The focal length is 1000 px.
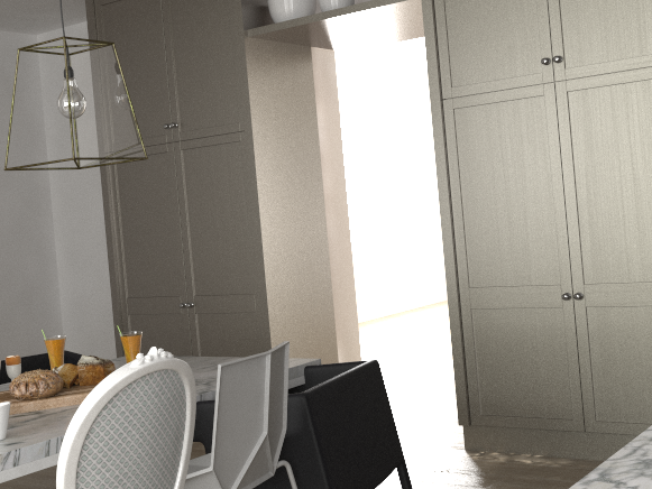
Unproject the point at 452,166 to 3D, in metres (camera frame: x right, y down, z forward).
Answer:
(0.53, -0.33, 4.23)

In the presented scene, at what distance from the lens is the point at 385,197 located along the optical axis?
34.0 feet

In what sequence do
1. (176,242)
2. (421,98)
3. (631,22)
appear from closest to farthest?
(631,22), (176,242), (421,98)

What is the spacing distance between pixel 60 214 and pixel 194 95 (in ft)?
5.85

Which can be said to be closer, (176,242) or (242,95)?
(242,95)

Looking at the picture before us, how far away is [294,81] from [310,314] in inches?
46.9

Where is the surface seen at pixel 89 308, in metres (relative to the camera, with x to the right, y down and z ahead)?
(-1.50, 0.41, 6.20)

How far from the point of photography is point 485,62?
413 cm

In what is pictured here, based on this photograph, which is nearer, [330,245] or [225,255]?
[225,255]

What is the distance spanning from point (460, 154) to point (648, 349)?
1062 mm

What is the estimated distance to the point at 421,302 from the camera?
10.5m

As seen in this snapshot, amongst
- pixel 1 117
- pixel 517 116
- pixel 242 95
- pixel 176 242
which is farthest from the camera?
pixel 1 117

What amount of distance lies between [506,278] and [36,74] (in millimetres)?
3580

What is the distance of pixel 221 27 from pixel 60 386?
8.44 feet

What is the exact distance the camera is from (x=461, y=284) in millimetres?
4244

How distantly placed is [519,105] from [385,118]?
19.9ft

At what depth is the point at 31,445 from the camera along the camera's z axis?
2.25 meters

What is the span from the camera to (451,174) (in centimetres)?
423

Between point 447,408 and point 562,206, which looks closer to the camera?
point 562,206

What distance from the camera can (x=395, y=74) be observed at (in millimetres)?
10320

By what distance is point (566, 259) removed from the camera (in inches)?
157

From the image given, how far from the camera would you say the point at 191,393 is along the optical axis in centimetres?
200

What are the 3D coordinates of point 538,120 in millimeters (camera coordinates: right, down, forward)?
(836, -493, 4026)
